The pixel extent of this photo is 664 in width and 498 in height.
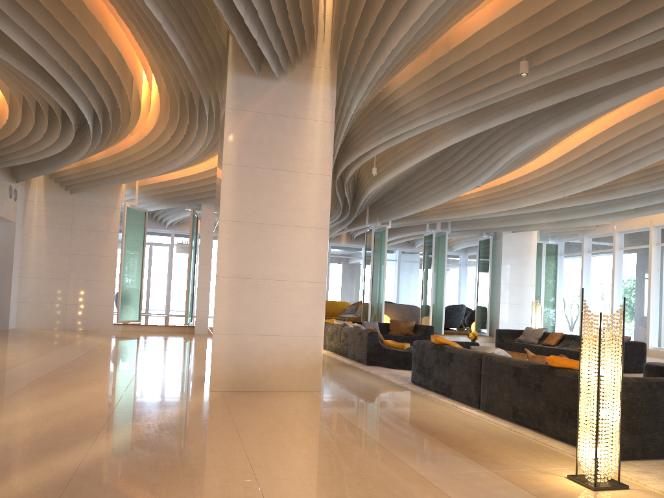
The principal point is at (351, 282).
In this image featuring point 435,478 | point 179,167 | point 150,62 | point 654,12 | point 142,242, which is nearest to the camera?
point 435,478

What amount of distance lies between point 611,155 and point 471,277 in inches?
626

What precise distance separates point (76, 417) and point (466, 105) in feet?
17.9

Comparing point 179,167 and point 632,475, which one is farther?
point 179,167

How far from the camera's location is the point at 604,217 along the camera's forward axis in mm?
15060

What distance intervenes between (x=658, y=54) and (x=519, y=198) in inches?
312

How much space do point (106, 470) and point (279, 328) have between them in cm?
327

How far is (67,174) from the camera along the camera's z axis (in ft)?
46.2

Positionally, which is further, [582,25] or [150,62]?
[150,62]

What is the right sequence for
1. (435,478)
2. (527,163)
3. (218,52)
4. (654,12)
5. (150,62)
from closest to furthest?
(435,478) → (654,12) → (218,52) → (150,62) → (527,163)

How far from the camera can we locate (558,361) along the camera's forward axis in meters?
4.65

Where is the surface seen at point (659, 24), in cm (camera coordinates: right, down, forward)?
(263, -220, 491)

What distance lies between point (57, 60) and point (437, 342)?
5.40 meters

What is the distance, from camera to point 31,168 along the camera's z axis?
42.1ft

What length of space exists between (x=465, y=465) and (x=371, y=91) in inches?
197

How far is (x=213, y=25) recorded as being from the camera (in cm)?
626

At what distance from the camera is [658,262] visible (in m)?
15.5

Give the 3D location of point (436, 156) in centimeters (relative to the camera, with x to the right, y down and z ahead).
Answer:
(174, -258, 1181)

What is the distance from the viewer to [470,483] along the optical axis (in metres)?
3.40

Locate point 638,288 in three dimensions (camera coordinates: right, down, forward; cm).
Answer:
(803, 17, 1611)

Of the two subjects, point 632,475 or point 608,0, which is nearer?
point 632,475

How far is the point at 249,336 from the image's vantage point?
639cm

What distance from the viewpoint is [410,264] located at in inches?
1004
